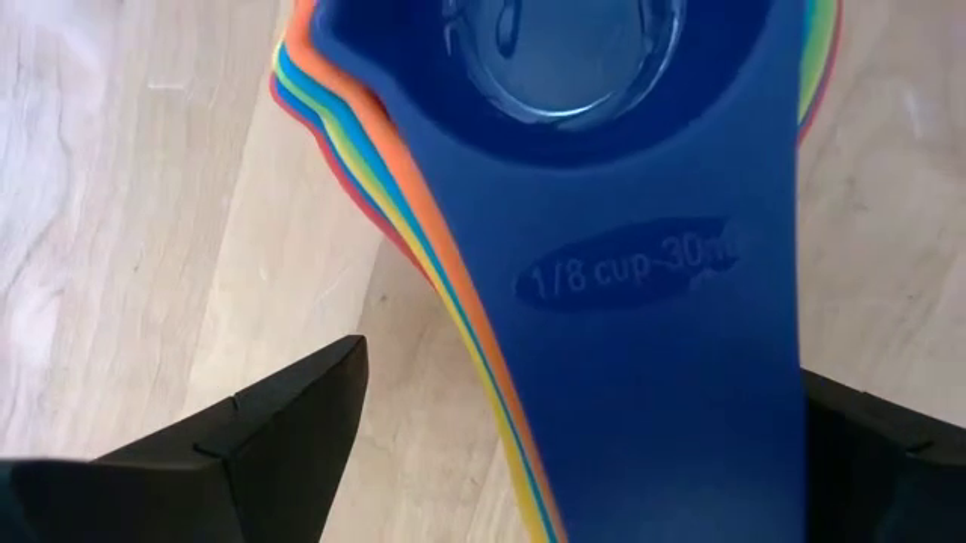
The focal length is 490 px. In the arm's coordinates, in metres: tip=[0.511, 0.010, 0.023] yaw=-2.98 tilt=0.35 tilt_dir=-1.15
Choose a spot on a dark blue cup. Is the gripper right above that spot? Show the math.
Dark blue cup: pixel (634, 227)
Spot straight below the gripper: (532, 362)
Gap right in the image ~ 0.013 m
Gap up in the image ~ 0.025 m
Image right, in the arm's axes = (cos(yaw), sin(yaw)) = (cos(-2.98), sin(-2.98)) = (-0.987, -0.161)
Image up, in the arm's axes = (-sin(yaw), cos(yaw)) = (0.161, -0.987)
Move = gap right * image right + gap up * image up = 0.013 * (-0.987, -0.161) + 0.025 * (0.161, -0.987) = (-0.009, -0.027) m
New position = tip + move = (0.511, 0.010) + (-0.009, -0.027) = (0.502, -0.017) m
Distance to move = sqrt((-0.009)**2 + (-0.027)**2) = 0.028 m
Lined up (within 0.02 m)? 0.028 >= 0.02, so no
